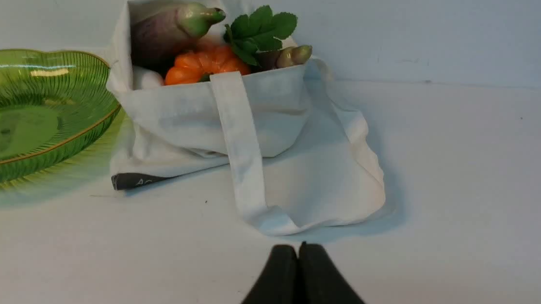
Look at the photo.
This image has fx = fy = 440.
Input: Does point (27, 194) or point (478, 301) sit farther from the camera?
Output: Point (27, 194)
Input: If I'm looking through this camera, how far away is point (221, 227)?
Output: 0.334 m
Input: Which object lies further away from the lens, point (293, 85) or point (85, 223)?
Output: Point (293, 85)
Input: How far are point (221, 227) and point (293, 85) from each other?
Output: 0.144 m
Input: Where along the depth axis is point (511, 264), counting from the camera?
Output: 0.315 m
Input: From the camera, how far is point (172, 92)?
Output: 0.353 m
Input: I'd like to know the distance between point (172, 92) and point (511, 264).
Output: 0.285 m
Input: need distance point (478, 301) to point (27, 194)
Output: 0.344 m
